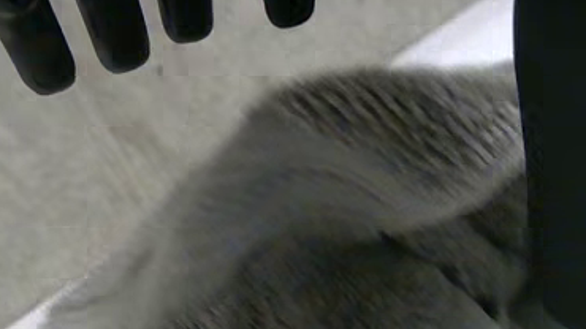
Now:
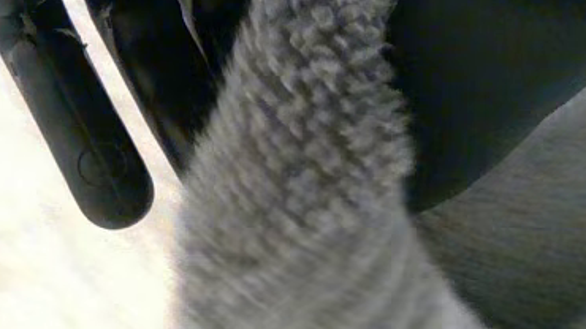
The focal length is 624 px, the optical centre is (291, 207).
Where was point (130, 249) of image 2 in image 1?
[64, 105]
